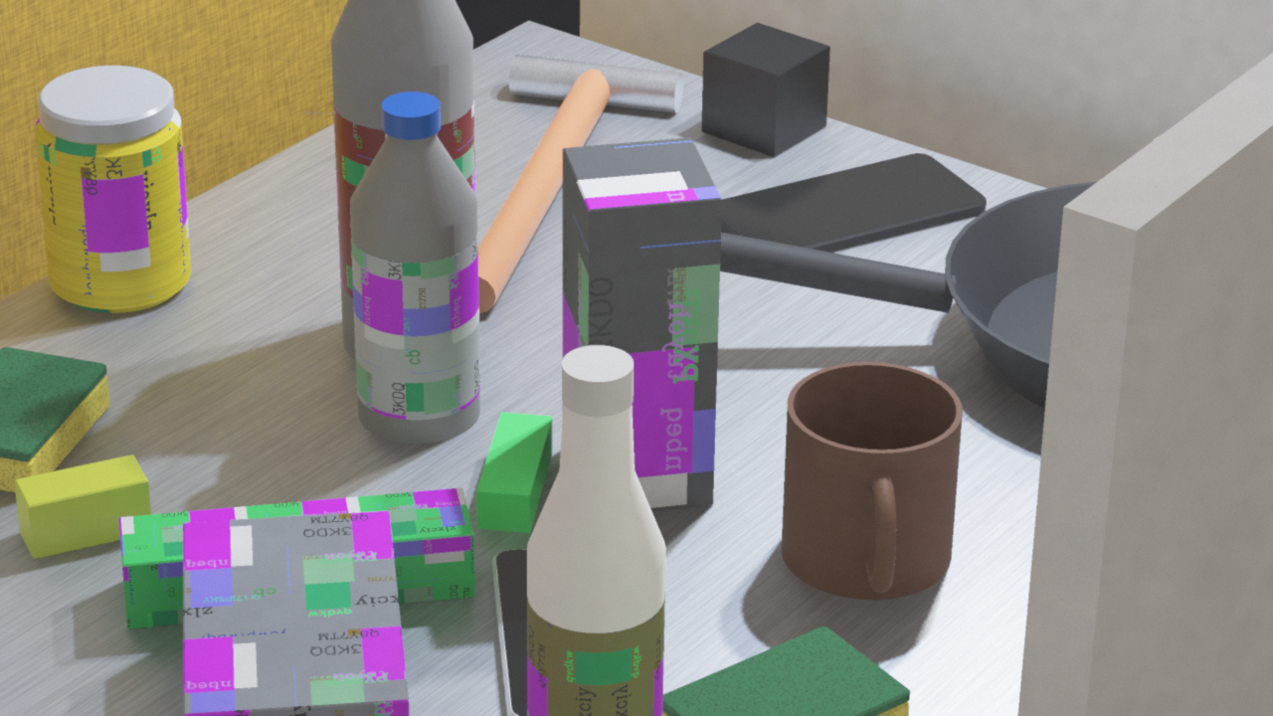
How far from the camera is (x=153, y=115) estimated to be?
1.764 m

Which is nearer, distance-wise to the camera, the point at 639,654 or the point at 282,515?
the point at 639,654

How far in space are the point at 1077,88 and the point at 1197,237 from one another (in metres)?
1.234

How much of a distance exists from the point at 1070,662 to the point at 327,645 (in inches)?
25.75

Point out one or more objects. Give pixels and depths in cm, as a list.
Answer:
- phone (854,205): 192.2 cm
- sponge (45,410): 166.9 cm

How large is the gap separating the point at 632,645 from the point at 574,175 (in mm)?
307

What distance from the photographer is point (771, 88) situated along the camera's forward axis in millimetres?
1972

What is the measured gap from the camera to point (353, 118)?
1691mm

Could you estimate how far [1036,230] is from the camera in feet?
6.091

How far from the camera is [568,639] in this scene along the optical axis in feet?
4.444

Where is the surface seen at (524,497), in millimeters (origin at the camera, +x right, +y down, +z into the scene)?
(-57, 71, 1612)

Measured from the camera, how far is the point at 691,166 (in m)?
1.585

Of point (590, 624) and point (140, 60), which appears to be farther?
point (140, 60)

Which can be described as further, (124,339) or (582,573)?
(124,339)

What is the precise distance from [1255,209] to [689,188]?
2.497 ft

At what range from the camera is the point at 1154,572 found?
839mm

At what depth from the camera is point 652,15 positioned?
219.9cm

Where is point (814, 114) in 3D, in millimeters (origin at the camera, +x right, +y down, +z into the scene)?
(113, -155, 2015)
